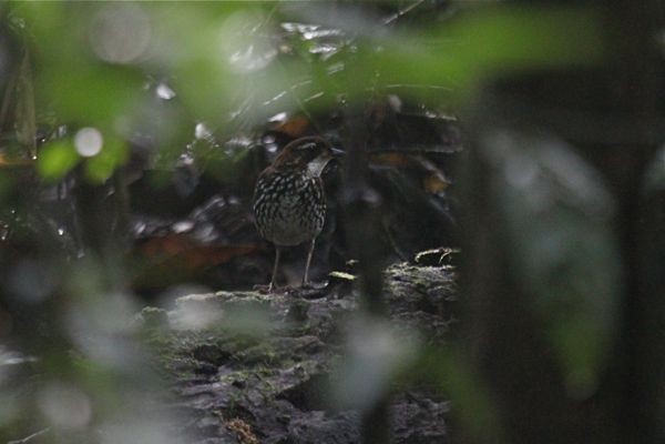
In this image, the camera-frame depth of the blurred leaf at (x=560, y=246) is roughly 887mm.
